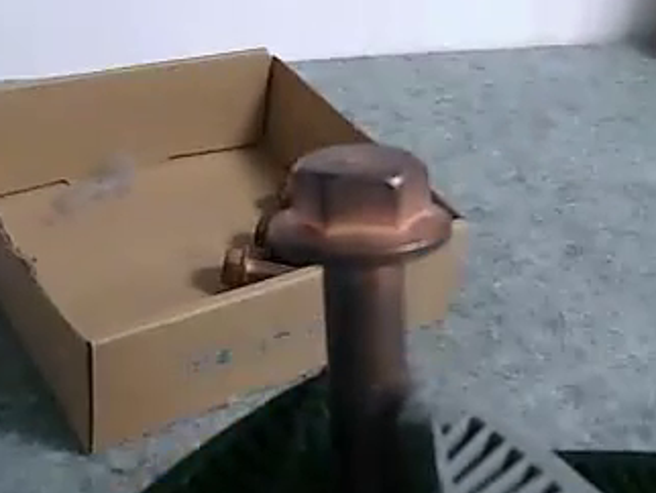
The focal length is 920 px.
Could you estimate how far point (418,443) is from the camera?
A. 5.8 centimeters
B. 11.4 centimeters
B

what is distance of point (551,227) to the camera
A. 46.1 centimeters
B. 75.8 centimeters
A

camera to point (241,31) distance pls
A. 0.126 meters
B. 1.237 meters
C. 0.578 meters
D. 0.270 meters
C

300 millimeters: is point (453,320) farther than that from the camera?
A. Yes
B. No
A

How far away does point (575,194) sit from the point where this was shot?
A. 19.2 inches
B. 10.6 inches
A

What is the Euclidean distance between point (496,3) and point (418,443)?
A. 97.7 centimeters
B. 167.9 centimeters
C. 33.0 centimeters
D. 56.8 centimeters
D

